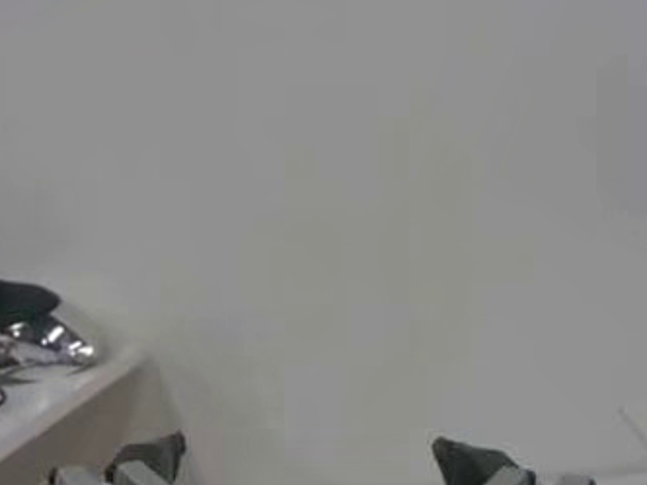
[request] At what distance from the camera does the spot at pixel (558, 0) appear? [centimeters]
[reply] 65.8 centimeters
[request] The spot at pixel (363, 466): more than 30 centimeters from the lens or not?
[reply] yes
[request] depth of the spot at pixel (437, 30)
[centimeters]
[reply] 67.7 centimeters
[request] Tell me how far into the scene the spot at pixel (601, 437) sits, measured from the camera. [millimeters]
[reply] 648 millimeters
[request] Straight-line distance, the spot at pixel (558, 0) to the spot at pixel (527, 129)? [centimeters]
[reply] 12.5 centimeters
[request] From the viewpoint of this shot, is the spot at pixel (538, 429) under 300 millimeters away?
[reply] no
